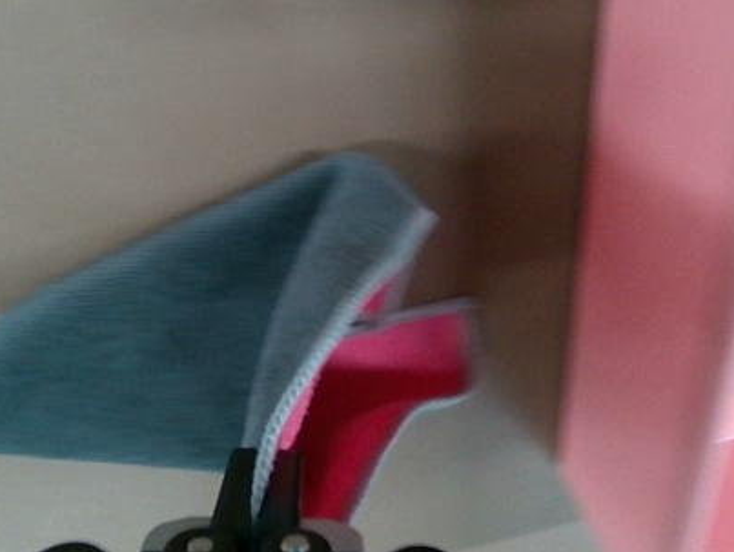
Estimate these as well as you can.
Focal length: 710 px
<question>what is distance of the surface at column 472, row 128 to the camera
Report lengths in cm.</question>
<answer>26.3</answer>
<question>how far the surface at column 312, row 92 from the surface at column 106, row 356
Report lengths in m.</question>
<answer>0.125</answer>
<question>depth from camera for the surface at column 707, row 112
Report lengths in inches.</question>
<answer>7.9</answer>
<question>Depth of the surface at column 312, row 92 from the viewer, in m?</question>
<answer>0.239</answer>
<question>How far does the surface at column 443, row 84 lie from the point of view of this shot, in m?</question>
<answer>0.251</answer>
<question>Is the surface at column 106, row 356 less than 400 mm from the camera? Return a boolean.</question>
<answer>True</answer>
